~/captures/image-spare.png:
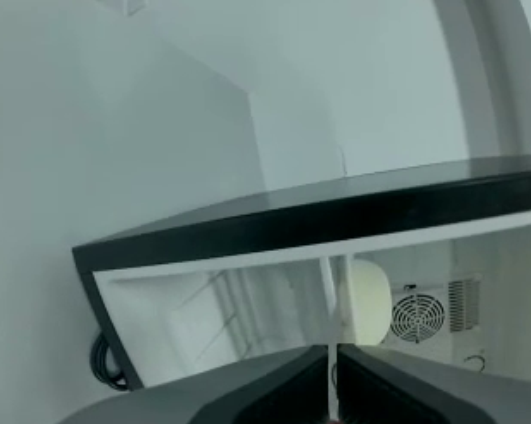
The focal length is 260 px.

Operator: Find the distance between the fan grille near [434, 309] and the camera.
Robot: 29.4 cm
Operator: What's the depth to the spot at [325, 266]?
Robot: 17.0 cm
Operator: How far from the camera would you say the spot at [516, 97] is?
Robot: 43.4 cm
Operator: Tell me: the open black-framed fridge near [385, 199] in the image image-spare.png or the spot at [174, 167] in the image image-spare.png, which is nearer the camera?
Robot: The open black-framed fridge near [385, 199] in the image image-spare.png
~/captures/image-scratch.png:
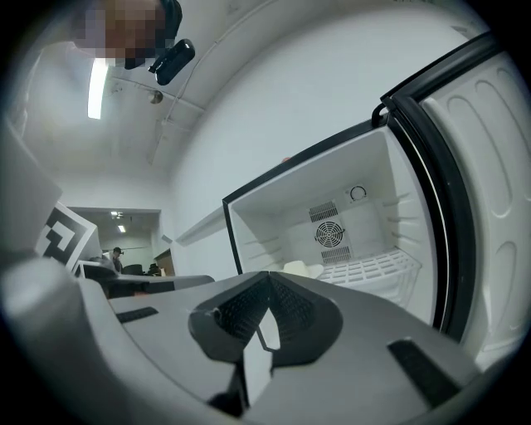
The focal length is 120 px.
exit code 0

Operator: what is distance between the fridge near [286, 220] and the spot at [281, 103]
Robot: 80.7 cm
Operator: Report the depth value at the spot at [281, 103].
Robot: 70.5 cm
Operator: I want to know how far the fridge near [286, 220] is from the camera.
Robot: 45.4 cm
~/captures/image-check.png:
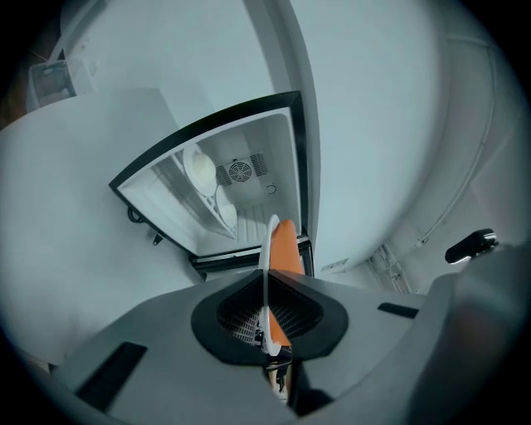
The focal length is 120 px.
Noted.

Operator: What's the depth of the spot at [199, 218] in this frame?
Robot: 51.5 cm
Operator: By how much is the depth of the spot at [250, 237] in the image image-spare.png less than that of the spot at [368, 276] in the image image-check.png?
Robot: 207.5 cm
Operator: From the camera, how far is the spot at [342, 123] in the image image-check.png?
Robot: 50.9 cm
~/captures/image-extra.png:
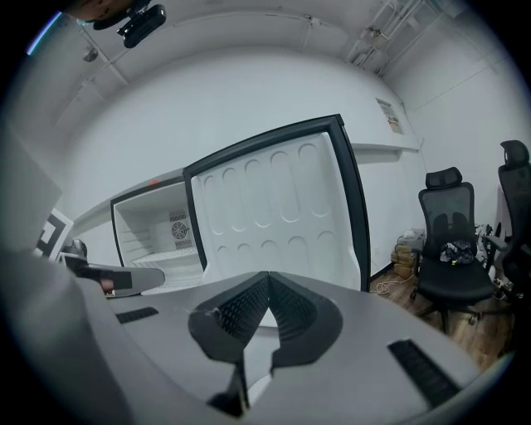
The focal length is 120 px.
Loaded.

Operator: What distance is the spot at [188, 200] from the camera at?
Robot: 29.4 cm
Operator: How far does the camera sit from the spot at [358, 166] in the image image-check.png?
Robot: 69.4 cm
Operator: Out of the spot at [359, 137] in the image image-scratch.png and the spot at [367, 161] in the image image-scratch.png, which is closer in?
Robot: The spot at [359, 137] in the image image-scratch.png
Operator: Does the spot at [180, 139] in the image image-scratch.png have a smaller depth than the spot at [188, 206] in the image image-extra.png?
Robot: Nope
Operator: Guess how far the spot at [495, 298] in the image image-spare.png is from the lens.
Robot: 26.4 cm
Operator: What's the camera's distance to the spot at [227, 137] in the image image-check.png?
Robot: 35.3 cm
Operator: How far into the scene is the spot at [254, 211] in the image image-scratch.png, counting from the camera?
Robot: 37.4 cm
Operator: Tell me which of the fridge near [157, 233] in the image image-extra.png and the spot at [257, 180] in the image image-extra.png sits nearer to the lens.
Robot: The spot at [257, 180] in the image image-extra.png
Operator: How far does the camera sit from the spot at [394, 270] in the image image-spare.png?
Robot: 31.2 cm
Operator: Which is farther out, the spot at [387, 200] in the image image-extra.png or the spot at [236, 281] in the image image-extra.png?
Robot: The spot at [387, 200] in the image image-extra.png
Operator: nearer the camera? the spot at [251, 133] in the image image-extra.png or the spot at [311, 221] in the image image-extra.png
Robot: The spot at [311, 221] in the image image-extra.png
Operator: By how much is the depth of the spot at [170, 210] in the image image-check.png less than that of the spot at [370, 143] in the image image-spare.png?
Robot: 25.5 cm
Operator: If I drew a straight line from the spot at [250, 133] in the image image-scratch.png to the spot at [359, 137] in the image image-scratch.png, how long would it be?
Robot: 90.4 cm
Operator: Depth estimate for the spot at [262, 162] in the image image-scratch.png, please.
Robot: 79.2 cm
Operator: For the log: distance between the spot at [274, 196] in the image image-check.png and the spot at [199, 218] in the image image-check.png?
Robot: 34.8 cm
